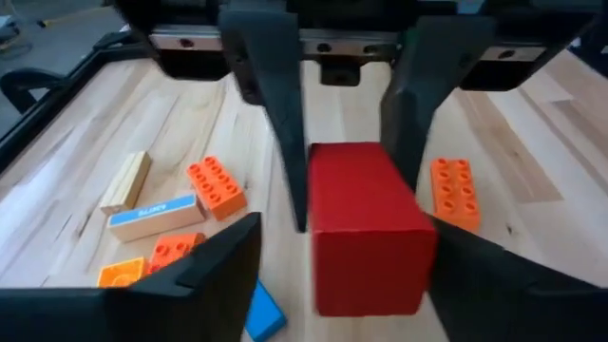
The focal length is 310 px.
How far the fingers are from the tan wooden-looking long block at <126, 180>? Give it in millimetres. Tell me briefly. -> It's 275 millimeters.
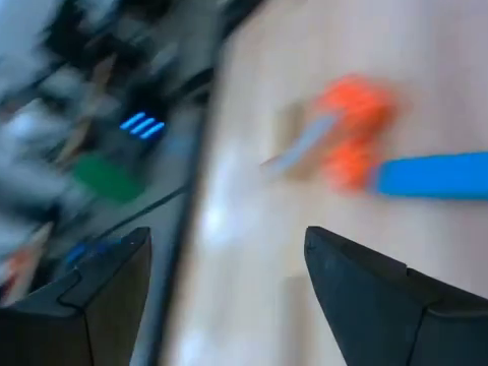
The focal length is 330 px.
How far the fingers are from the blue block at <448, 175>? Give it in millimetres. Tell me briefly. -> It's 164 millimeters.
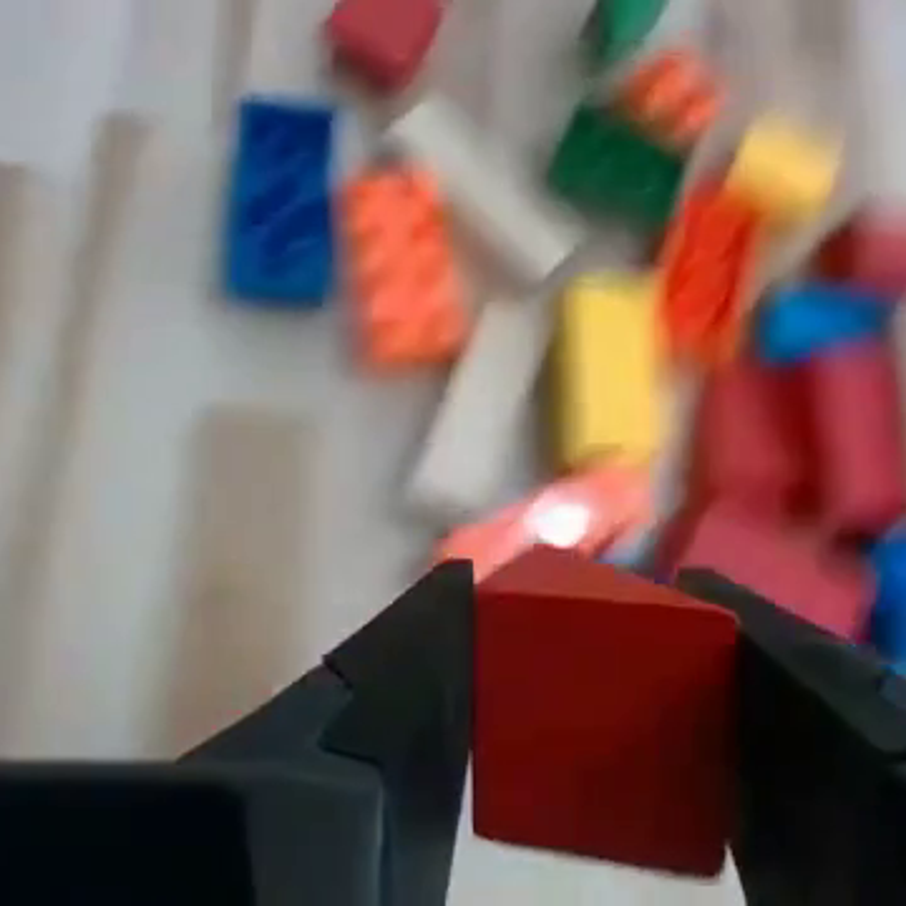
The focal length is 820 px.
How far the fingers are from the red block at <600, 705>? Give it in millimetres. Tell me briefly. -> It's 22 millimeters.
